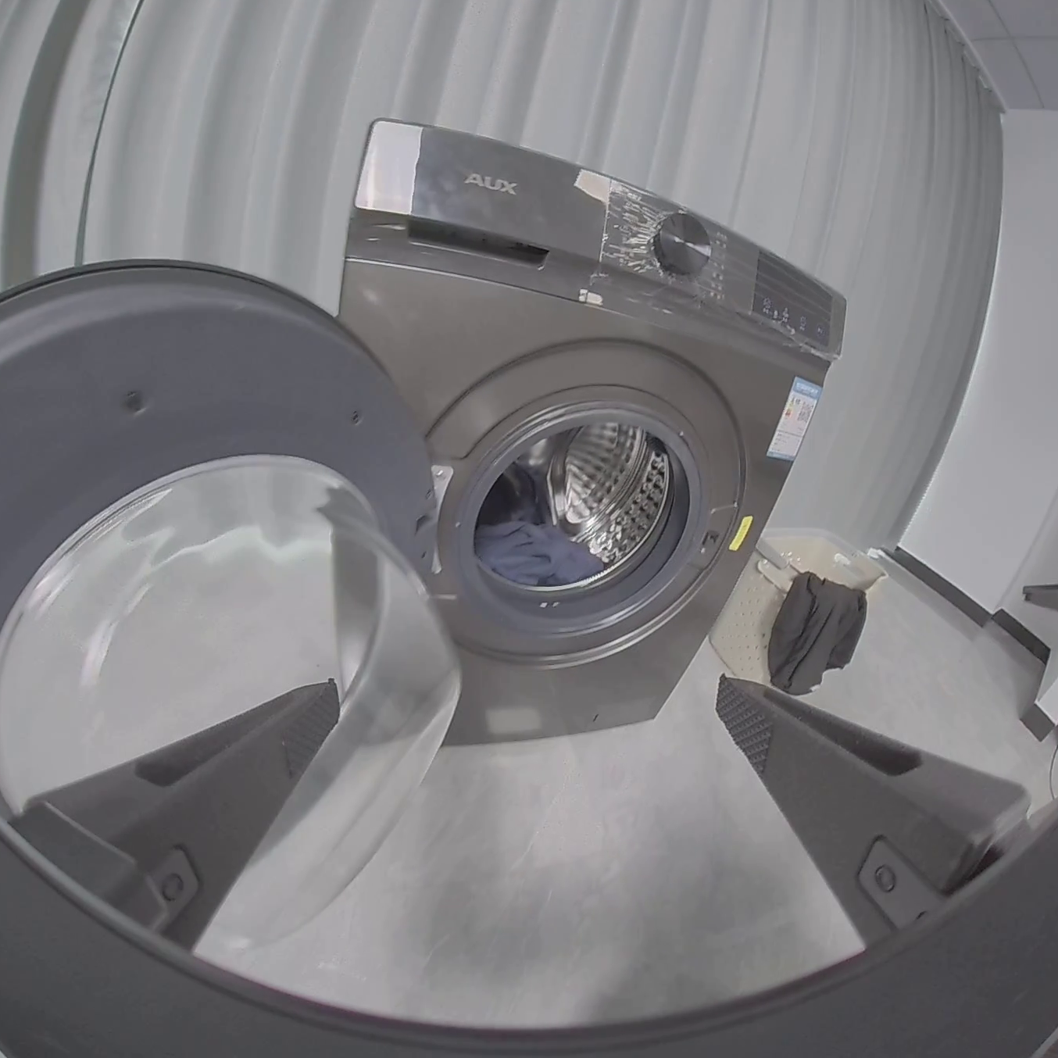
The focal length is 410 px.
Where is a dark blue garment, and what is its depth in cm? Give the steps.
Pixel: (537, 555)
Opposite edges: (539, 523), (539, 585)
Span in pixels = 585 - 523 = 62 px
Actual span ≈ 10.4 cm
Depth = focal length × actual span / span in pixels = 410 × 10.4 / 62 = 68.8 cm
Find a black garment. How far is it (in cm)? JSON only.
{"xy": [819, 622], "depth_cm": 70.5}
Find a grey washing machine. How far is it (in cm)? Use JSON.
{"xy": [610, 372], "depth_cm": 40.3}
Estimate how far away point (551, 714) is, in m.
0.634
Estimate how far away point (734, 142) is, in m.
0.771
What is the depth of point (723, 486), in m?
0.506
